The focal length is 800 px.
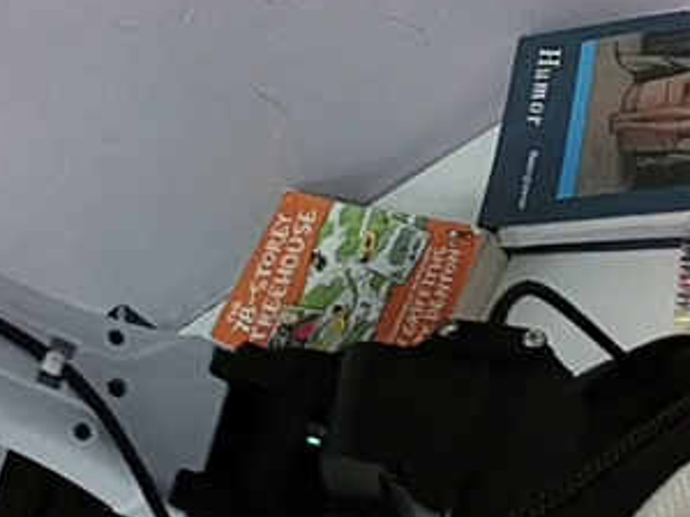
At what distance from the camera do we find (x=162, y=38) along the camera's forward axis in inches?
20.55

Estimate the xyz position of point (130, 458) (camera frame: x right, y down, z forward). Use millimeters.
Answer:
(-67, 62, 237)

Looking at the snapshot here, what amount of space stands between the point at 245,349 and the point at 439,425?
0.316ft

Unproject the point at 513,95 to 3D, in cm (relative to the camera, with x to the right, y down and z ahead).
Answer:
(11.9, -11.6, 54.9)

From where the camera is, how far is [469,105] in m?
0.606

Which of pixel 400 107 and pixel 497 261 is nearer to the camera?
pixel 497 261

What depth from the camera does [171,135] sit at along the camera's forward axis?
57.4 cm

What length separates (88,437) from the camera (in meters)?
0.238

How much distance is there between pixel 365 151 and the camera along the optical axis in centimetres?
61.8

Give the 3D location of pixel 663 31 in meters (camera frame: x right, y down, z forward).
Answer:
(0.215, -0.158, 0.500)

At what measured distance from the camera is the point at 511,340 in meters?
0.208

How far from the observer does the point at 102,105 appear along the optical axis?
54.5 centimetres

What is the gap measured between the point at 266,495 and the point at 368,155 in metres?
0.403

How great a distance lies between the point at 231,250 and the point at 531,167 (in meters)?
0.270

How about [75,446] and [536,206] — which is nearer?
[75,446]

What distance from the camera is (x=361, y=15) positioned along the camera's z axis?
539mm

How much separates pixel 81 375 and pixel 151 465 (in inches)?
1.41

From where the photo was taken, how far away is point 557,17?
0.566m

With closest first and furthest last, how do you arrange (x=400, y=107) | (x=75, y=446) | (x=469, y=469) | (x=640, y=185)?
1. (x=469, y=469)
2. (x=75, y=446)
3. (x=640, y=185)
4. (x=400, y=107)

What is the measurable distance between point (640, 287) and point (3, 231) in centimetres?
47.2

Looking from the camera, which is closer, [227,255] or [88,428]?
[88,428]

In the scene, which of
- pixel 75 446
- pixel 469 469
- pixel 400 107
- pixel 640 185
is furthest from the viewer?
pixel 400 107

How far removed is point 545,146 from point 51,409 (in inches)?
14.59
